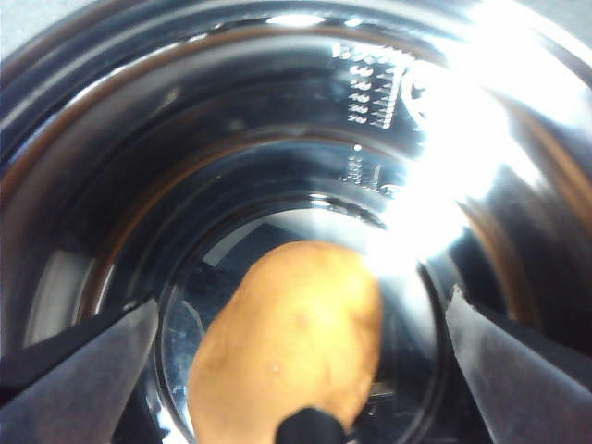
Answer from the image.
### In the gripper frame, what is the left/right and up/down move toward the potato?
left 0.004 m, down 0.010 m

